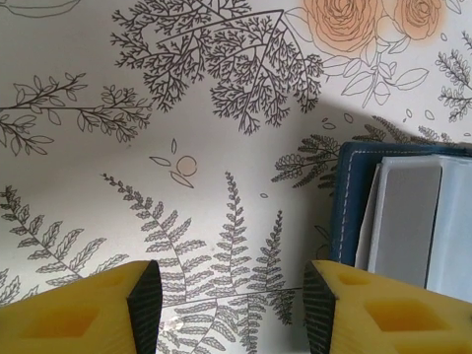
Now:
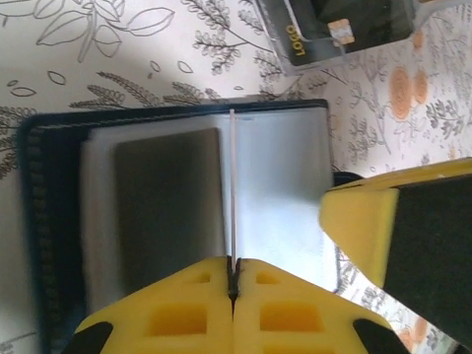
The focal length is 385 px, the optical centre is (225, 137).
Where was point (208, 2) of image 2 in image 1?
[455, 63]
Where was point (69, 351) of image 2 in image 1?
on the gripper
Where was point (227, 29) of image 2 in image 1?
[466, 84]
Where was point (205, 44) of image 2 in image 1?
[447, 97]
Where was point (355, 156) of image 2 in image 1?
out of view
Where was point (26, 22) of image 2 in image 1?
[338, 79]
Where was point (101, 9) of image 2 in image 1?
[382, 70]
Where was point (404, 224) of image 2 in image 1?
out of view
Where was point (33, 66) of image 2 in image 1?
[337, 109]
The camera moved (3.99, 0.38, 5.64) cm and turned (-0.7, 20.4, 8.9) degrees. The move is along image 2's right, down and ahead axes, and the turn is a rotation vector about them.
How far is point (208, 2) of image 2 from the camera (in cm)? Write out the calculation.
Match in image 1: (455, 63)
Lens distortion: small
Without the rotation = (455, 63) rotated by (0.7, -20.4, -8.9) degrees = (285, 47)
Disparity in x = 285 − 208 = 77 px
Pixels from centre = 285 − 225 = 60 px
Depth = (focal length × move right − pixels from centre × move ahead) ÷ disparity = (385 × 3.99 − 60 × 5.64) ÷ 77 = (1536.15 − 338.4) ÷ 77 = 1197.75 ÷ 77 = 15.6 cm
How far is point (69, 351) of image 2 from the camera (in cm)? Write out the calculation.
Match in image 1: it moves with the camera, so can't triangulate
Estimated depth ≈ 5.5 cm
